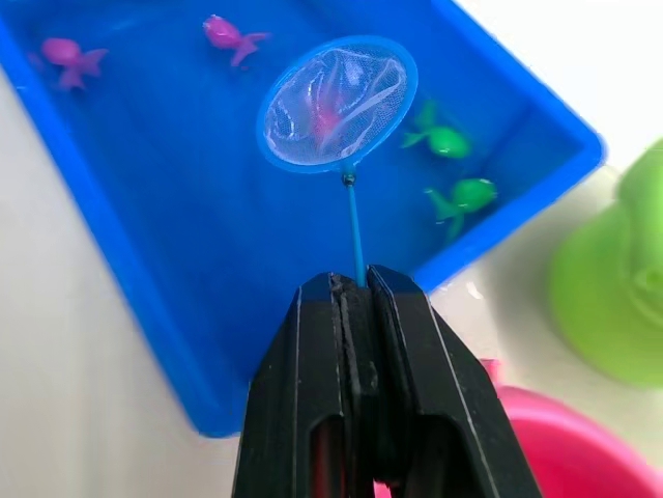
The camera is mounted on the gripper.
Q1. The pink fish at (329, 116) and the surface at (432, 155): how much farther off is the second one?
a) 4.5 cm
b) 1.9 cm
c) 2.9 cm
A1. a) 4.5 cm

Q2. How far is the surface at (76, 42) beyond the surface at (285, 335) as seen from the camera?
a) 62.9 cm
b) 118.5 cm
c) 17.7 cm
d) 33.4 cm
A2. c) 17.7 cm

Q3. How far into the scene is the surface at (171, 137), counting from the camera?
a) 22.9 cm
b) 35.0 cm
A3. a) 22.9 cm

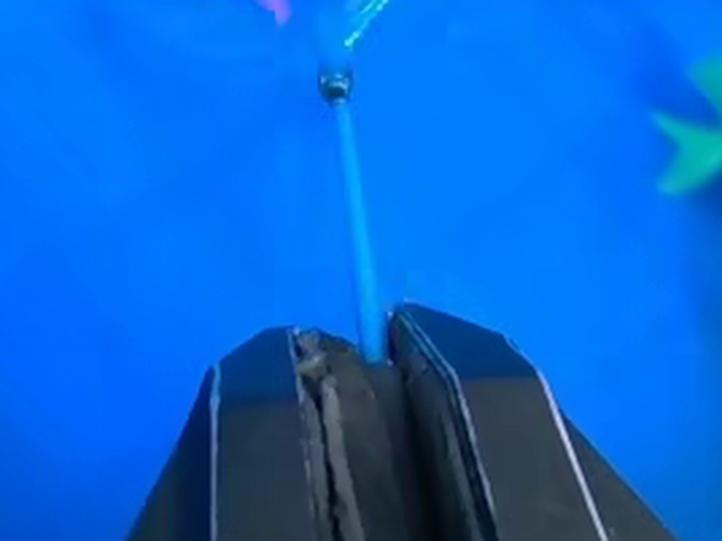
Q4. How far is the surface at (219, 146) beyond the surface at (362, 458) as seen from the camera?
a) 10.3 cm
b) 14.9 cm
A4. a) 10.3 cm

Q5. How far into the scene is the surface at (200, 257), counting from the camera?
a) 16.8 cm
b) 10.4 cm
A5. a) 16.8 cm

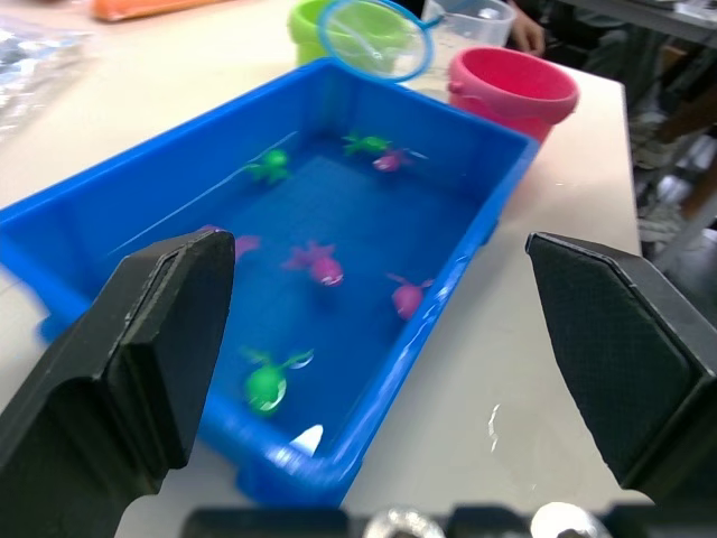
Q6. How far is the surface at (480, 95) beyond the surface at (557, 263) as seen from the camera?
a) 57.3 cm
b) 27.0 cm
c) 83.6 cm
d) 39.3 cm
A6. b) 27.0 cm

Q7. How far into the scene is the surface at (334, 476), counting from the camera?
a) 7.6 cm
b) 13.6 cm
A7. b) 13.6 cm

